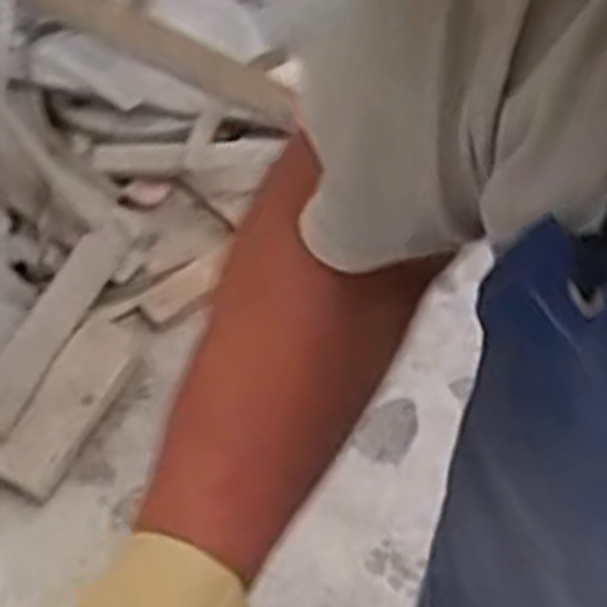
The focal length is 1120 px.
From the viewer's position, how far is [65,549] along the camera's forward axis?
57.76 inches

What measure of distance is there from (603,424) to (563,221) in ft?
0.173

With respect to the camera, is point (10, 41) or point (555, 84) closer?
point (555, 84)

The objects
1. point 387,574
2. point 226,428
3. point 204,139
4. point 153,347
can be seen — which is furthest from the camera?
point 204,139

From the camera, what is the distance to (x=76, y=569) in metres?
1.449

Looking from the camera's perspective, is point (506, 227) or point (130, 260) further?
point (130, 260)

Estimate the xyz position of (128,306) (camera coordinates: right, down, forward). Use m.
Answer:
(-0.259, 0.005, 1.652)

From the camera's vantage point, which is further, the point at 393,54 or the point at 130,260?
the point at 130,260

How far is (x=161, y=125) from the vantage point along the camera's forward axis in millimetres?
1918

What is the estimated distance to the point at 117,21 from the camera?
1.617 metres

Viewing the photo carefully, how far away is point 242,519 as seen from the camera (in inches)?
17.81

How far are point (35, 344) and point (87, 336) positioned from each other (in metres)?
0.075

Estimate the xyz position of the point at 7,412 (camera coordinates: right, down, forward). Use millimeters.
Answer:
(-403, 148, 1504)

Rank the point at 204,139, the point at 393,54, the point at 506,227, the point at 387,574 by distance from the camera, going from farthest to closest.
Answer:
the point at 204,139 → the point at 387,574 → the point at 393,54 → the point at 506,227

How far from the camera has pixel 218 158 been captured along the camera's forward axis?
182.6 centimetres

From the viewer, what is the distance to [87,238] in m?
1.675

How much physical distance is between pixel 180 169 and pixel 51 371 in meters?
0.431

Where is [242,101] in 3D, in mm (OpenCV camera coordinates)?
(-100, -324, 1824)

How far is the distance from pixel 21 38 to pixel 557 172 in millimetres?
1706

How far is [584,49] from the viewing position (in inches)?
10.24

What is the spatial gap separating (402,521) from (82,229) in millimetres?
677

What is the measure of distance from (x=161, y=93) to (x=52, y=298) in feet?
1.681

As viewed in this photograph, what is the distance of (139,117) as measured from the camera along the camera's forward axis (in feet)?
6.273
